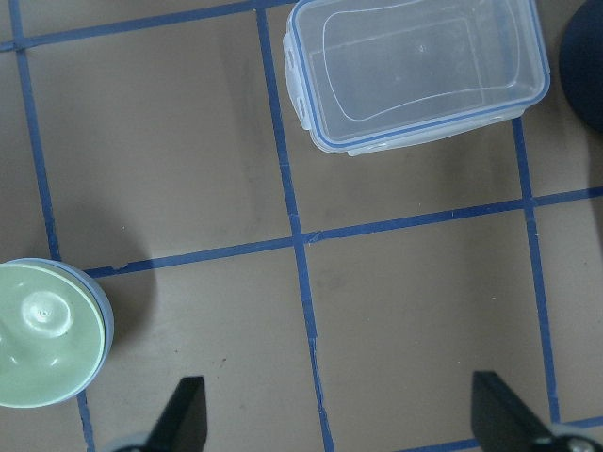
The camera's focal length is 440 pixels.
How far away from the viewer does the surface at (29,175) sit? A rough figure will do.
~18 inches.

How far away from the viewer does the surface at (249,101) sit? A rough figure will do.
~17 inches.

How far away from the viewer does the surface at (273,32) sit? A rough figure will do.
~17 inches.

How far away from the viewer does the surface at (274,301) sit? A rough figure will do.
~18 inches.

